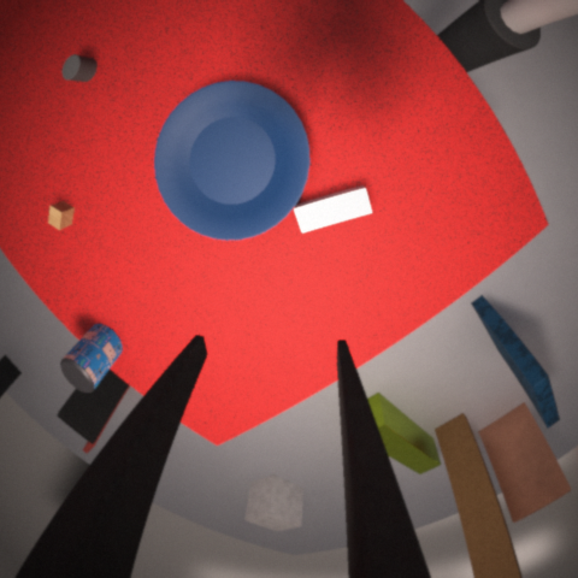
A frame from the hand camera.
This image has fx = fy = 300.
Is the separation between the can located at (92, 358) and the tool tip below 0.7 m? Yes.
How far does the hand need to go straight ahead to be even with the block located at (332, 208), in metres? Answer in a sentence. The approach-axis offset between the TCP and the block located at (332, 208) is 0.223 m.
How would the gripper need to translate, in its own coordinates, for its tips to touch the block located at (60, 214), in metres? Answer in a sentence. Your fingertips get to the block located at (60, 214) if you move the hand 0.355 m to the left, 0.042 m up and 0.221 m forward.
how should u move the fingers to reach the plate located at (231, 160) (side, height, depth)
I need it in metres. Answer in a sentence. In gripper coordinates, the offset from the fingertips to the plate is 0.079 m to the left, 0.077 m up and 0.243 m forward.
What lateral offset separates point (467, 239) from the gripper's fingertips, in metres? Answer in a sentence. With respect to the gripper tips, the lateral displacement of point (467, 239) is 0.221 m to the right.
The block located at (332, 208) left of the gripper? No.
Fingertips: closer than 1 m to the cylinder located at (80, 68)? Yes.
